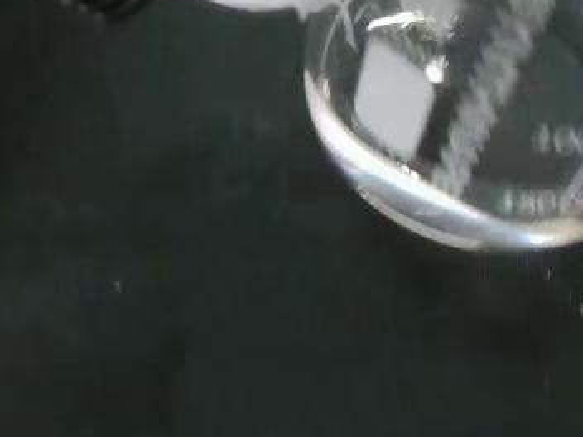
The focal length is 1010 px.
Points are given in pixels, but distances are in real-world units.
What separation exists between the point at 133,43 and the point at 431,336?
0.09 metres

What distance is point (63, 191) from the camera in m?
0.18

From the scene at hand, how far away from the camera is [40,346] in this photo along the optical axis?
0.538 ft

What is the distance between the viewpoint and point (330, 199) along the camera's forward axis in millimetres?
172

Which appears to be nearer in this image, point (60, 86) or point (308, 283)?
point (308, 283)

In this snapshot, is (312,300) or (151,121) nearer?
(312,300)

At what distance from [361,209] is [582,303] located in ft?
0.13

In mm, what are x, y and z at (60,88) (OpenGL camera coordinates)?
(-44, 25, -194)

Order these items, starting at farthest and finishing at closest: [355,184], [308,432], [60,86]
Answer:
[60,86] → [355,184] → [308,432]

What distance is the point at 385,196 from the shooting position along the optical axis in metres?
0.17

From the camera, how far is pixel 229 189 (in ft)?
0.58

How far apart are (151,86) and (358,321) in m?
0.06

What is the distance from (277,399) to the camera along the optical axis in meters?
0.15

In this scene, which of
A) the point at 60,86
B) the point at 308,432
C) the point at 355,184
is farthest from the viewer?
the point at 60,86

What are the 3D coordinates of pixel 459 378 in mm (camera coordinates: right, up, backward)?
(25, -24, -152)

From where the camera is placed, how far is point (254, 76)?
0.622 ft

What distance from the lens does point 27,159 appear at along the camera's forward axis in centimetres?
18.5

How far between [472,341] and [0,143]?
9.4 cm

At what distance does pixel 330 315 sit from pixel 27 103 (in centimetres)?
7.5

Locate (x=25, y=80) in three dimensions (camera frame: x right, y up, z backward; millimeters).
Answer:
(-51, 27, -196)

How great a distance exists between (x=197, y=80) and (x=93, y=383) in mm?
62

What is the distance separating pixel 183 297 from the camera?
6.52 inches

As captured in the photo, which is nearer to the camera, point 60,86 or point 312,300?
point 312,300
